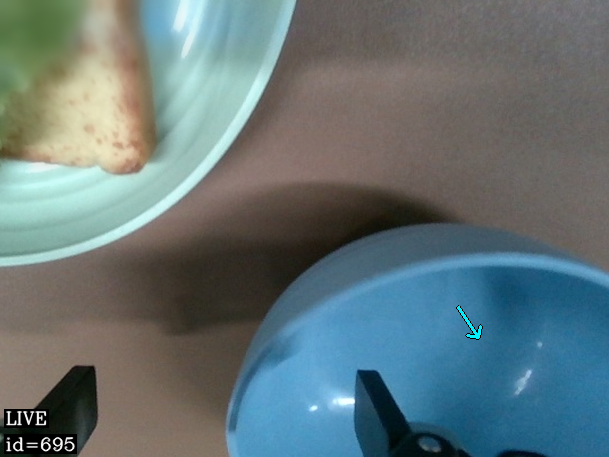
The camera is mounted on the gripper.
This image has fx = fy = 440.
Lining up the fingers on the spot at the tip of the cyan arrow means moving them 10 cm right and 2 cm up.
